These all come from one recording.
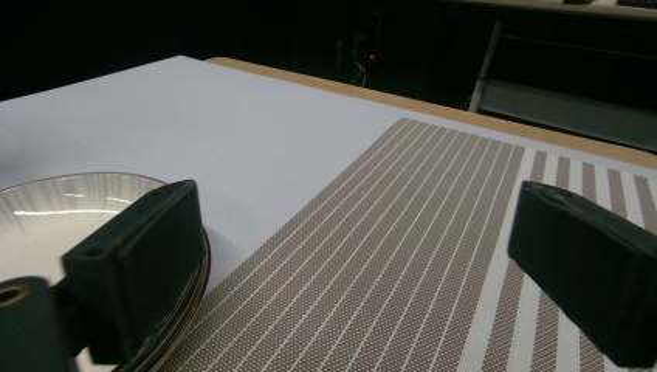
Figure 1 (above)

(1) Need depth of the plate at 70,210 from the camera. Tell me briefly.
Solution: Roughly 24.7 cm from the viewpoint.
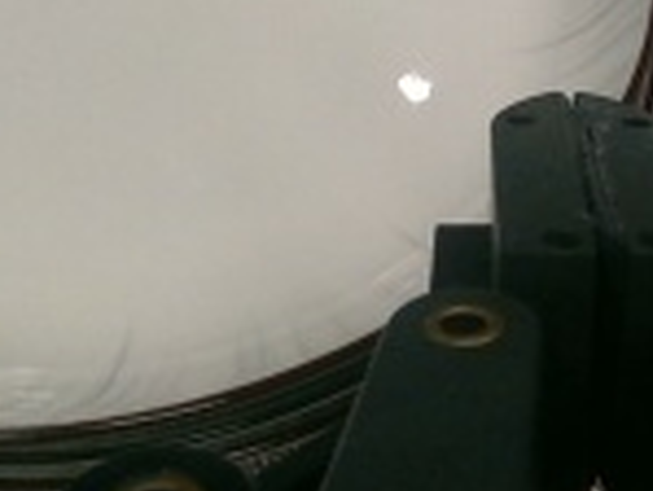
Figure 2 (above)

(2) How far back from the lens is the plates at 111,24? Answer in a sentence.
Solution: It's roughly 22.1 cm from the lens.
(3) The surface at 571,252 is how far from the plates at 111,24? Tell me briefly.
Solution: About 16.6 cm.
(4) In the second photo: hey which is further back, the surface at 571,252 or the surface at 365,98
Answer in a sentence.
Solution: The farther one is the surface at 365,98.
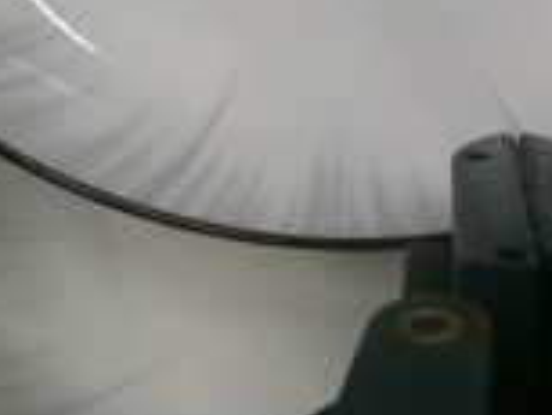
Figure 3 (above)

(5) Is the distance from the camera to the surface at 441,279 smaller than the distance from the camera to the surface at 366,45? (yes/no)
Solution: yes
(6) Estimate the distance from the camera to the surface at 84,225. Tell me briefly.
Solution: Depth: 14.1 cm.
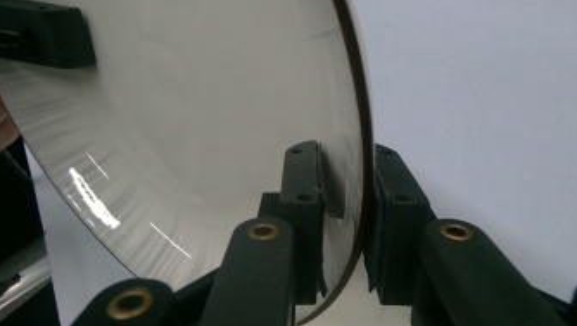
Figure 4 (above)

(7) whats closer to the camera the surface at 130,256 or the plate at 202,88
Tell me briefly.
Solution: The plate at 202,88, by the look of it.
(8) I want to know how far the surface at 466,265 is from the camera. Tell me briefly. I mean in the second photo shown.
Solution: 8.8 cm or so.
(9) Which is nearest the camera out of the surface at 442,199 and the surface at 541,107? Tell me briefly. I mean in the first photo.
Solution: The surface at 442,199, by the look of it.
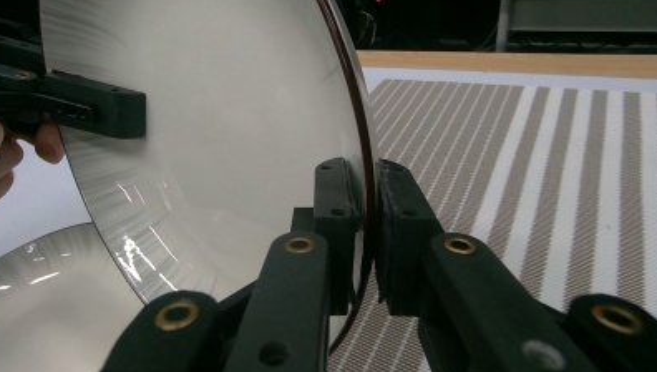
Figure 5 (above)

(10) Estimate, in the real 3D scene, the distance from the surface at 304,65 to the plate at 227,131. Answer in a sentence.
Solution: It's about 6.4 cm.
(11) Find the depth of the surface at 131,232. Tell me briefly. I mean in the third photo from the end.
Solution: Looks like 14.2 cm.
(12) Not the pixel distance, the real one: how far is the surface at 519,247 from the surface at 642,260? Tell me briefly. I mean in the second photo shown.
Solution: Roughly 1.0 cm in a straight line.
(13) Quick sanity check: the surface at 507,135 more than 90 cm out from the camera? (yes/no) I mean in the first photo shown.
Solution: no
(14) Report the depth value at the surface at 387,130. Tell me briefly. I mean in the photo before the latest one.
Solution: Looks like 25.5 cm.
